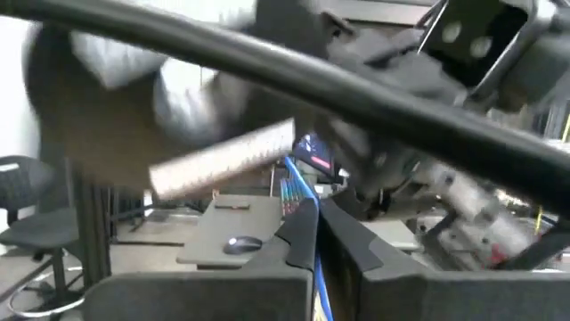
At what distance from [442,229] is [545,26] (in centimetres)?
9.8

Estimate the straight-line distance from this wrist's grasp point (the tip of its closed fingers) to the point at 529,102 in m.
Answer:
0.11

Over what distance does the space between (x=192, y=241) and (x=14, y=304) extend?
167.8cm

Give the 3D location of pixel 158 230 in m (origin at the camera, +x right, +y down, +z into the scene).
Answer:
(-1.348, 0.709, 2.931)

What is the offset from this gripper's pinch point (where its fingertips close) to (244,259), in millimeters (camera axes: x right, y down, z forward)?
(-155, 289, 795)

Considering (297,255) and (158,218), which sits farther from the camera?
(158,218)

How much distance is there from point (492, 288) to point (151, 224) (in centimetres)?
345.8

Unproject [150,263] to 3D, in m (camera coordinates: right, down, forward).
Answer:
(-1.171, 0.852, 2.379)

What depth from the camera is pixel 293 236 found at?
0.240 feet

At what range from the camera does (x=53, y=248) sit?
4.969 ft

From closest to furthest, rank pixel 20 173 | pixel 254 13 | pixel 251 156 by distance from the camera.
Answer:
pixel 254 13, pixel 251 156, pixel 20 173

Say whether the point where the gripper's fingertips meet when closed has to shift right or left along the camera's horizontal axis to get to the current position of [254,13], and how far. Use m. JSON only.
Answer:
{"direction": "left", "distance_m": 0.019}

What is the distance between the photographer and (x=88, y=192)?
1.583ft

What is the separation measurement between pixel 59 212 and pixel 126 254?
79.8cm

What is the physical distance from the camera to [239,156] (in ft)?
0.28

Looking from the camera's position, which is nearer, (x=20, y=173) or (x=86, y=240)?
(x=86, y=240)

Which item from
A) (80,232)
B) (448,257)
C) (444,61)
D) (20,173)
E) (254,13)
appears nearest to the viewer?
(254,13)

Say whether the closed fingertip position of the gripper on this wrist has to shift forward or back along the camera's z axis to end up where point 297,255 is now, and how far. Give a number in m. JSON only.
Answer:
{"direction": "back", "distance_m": 0.046}

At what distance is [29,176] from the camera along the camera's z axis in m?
1.67

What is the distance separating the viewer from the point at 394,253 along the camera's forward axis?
6.4cm

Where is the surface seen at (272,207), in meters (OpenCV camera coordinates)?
(-0.084, 0.211, 1.319)

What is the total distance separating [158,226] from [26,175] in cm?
151.2

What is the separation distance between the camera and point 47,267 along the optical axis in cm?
212.7

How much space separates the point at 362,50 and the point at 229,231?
102.5 centimetres

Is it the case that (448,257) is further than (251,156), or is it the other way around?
(448,257)

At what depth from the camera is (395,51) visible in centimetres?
14.3

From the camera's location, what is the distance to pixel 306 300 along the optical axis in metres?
0.04
